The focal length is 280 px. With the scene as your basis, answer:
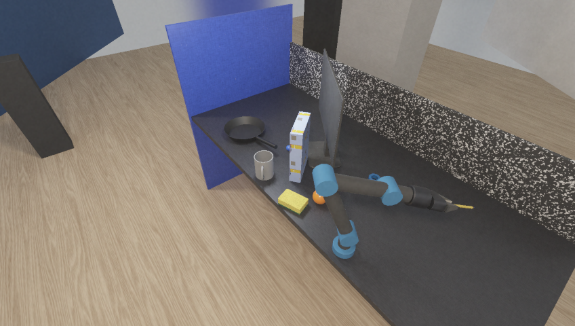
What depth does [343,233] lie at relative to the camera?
966mm

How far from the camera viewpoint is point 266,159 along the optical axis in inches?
54.47

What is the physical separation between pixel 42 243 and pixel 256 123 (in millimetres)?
1635

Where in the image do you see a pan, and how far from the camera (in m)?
[246, 130], 1.666 m

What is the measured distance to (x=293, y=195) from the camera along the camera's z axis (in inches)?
48.65

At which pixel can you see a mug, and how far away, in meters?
[264, 168], 1.303 meters

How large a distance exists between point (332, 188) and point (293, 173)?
0.527 m

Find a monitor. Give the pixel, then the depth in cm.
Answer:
(329, 118), 127.3 cm

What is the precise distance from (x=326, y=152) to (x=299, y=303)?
86.3 cm

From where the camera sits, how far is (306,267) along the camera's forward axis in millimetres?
1732

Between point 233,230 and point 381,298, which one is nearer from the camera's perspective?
point 381,298

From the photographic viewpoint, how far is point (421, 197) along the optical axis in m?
0.887

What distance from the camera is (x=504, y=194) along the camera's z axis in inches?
48.52

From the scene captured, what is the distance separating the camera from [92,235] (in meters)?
1.899

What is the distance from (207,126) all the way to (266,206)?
0.750m

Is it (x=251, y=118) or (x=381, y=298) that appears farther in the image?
(x=251, y=118)

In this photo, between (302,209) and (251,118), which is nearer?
(302,209)

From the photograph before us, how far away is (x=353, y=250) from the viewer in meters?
1.033

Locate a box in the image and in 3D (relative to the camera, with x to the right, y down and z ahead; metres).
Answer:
(299, 146), at (0.051, -0.071, 1.203)

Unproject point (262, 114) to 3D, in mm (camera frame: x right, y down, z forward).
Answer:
(-165, -315, 1814)

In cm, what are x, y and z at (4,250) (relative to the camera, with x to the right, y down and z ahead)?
(-182.8, 56.7, 180.5)
